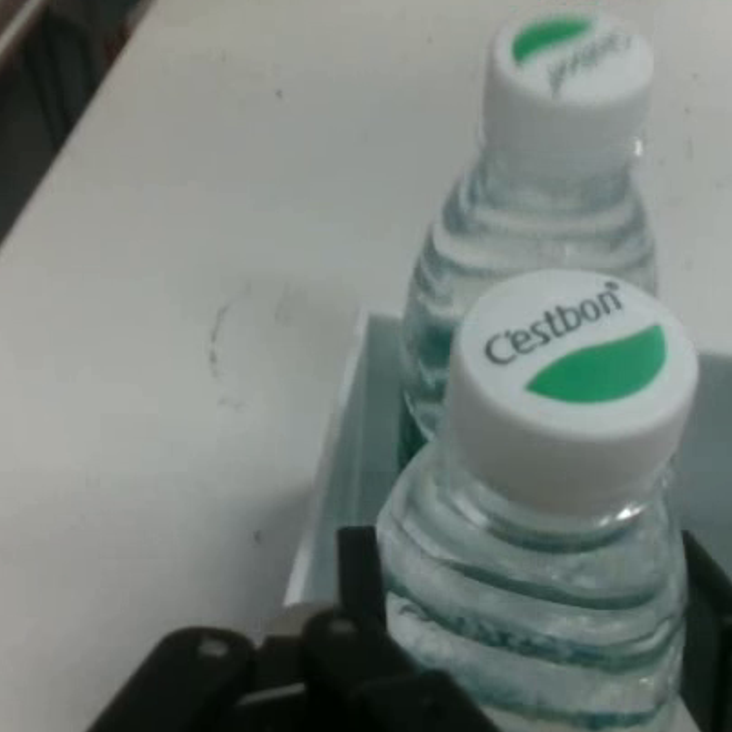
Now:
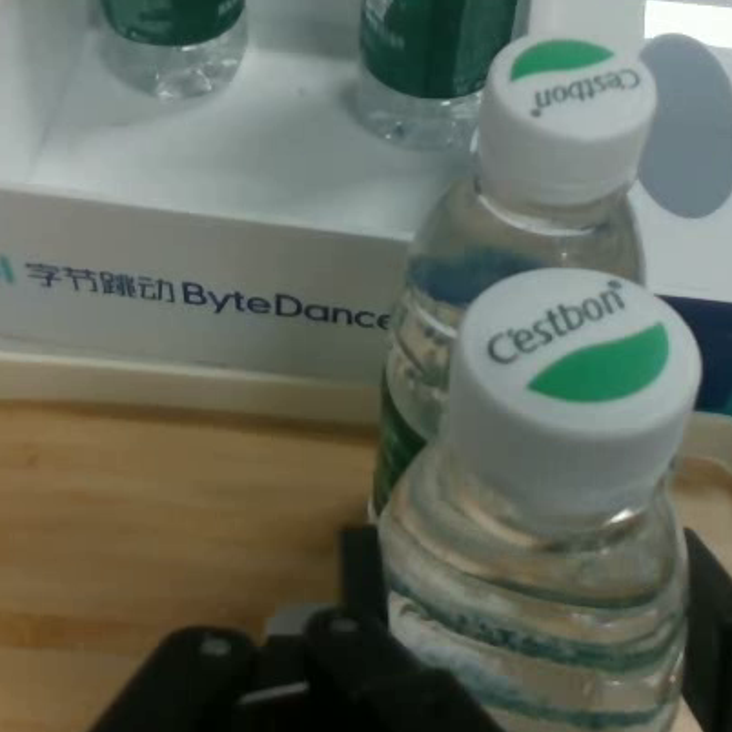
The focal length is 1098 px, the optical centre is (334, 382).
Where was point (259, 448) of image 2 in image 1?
out of view
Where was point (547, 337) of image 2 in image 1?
moved
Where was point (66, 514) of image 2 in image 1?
out of view
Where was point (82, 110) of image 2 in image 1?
hidden
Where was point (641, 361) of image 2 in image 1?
moved
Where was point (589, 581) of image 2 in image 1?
moved
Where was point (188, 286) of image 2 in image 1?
out of view
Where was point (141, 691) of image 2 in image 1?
on the gripper
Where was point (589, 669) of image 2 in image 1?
moved
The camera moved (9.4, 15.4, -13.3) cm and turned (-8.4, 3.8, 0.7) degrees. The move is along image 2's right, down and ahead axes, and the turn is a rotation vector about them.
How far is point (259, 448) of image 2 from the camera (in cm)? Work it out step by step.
Match in image 1: out of view, so can't triangulate
Depth by eye: about 38.4 cm
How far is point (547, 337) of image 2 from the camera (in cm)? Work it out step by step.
Match in image 1: it moved, so can't triangulate
Depth by eye: about 14.9 cm
